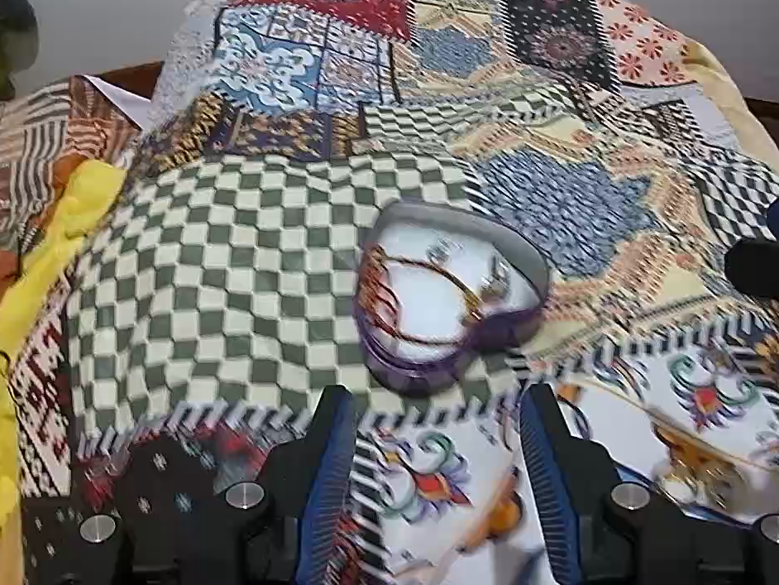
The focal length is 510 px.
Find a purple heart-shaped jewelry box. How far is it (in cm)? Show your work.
Pixel: (451, 298)
Edge pixels: (430, 395), (466, 210)
Span in the image = √((466 - 430)² + (395 - 210)²) = 188 px
True span ≈ 10.0 cm
Distance from the camera = focal length · true span / span in the image = 510 · 10.0 / 188 = 27.1 cm
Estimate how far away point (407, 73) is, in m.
0.558
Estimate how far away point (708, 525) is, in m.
0.070
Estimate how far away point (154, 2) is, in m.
1.133
